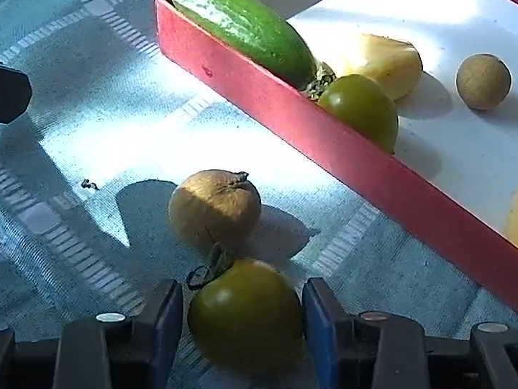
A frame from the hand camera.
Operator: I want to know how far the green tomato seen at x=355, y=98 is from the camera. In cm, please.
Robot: 20.3 cm.
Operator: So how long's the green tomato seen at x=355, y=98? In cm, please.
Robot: 3.2 cm.
